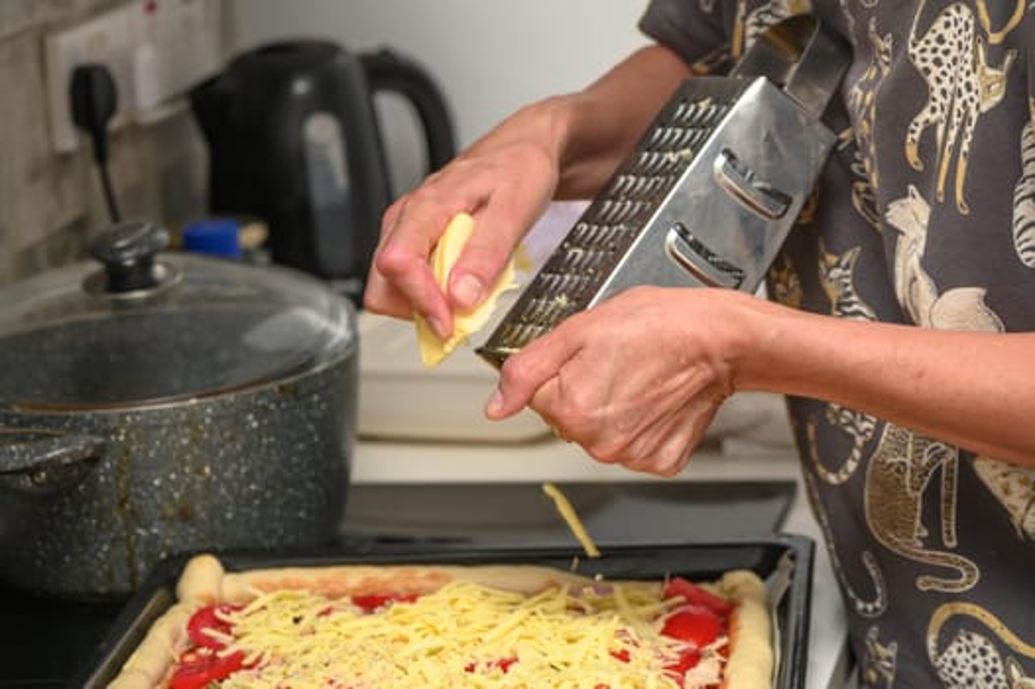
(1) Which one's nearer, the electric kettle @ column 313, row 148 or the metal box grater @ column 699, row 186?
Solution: the metal box grater
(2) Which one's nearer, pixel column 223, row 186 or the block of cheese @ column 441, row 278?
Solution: the block of cheese @ column 441, row 278
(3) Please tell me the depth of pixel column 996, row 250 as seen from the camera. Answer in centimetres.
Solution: 126cm
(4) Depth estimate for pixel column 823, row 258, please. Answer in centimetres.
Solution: 141cm
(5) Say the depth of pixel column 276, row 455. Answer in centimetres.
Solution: 149cm
